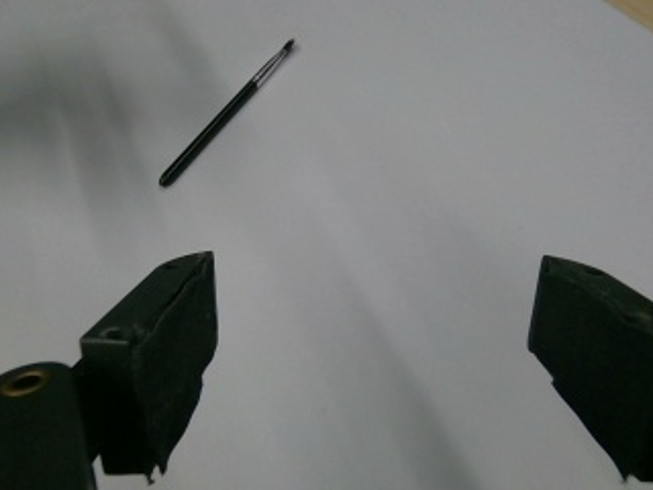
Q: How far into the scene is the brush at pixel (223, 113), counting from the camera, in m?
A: 0.305 m
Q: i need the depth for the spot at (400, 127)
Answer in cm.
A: 29.7 cm
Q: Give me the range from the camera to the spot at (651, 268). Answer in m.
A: 0.235 m
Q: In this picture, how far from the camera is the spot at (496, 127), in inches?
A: 11.5 in
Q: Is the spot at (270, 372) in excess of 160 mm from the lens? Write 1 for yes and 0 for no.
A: 1
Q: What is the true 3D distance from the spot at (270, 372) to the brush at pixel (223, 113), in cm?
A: 18.1 cm
